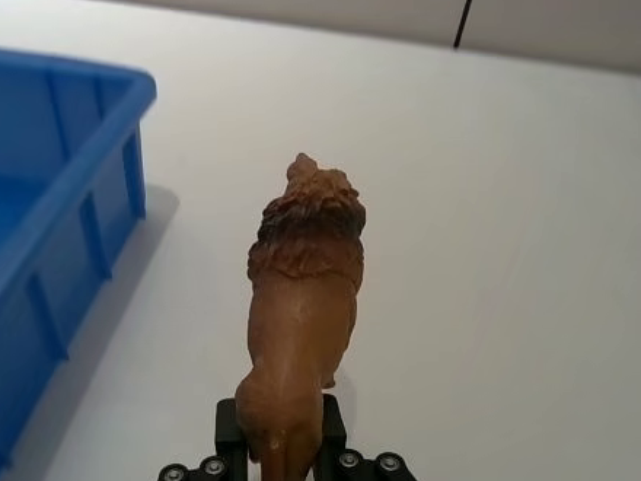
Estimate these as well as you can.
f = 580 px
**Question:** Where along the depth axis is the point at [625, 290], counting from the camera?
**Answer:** ~305 mm.

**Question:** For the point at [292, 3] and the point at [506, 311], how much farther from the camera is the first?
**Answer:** ~206 mm.

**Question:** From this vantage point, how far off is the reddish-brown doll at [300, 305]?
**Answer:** ~155 mm.

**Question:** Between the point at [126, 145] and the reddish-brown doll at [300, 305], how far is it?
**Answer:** ~139 mm.

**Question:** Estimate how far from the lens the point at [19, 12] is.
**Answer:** ~459 mm.

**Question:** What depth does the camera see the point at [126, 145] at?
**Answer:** ~251 mm.

